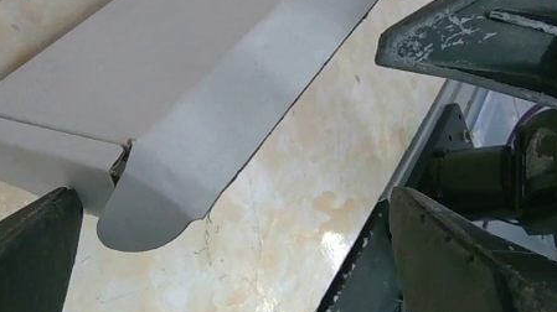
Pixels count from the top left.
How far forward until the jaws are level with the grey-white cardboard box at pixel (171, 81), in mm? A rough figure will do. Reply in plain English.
27 mm ahead.

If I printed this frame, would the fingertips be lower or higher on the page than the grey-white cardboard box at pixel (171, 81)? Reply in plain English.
The fingertips are lower in the frame.

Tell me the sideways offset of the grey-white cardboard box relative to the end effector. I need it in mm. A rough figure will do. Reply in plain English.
Probably 17 mm to the left.

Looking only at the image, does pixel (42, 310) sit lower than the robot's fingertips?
Yes.

